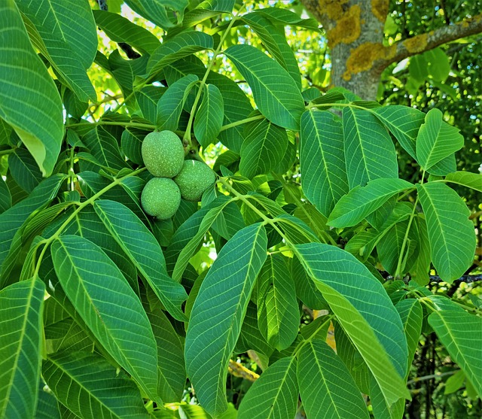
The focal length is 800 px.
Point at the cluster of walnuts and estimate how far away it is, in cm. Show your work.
Pixel: (171, 175)
Opposite edges: (164, 131), (175, 213)
Size in pixels = sqrt((175 - 164)^2 + (213 - 131)^2) = 83 px
Actual size ≈ 7.9 cm
Distance = focal length * actual size / size in pixels = 800 * 7.9 / 83 = 76.1 cm
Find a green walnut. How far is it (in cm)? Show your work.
Pixel: (163, 153)
Opposite edges: (156, 132), (169, 177)
Size in pixels = sqrt((169 - 156)^2 + (177 - 132)^2) = 47 px
Actual size ≈ 4.5 cm
Distance = focal length * actual size / size in pixels = 800 * 4.5 / 47 = 76.6 cm
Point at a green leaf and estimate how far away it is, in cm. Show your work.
Pixel: (222, 315)
Opposite edges: (199, 402), (248, 226)
Size in pixels = sqrt((248 - 199)^2 + (402 - 226)^2) = 183 px
Actual size ≈ 14.8 cm
Distance = focal length * actual size / size in pixels = 800 * 14.8 / 183 = 64.7 cm
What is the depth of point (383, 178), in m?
0.768
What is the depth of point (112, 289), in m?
0.641
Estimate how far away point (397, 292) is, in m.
0.742
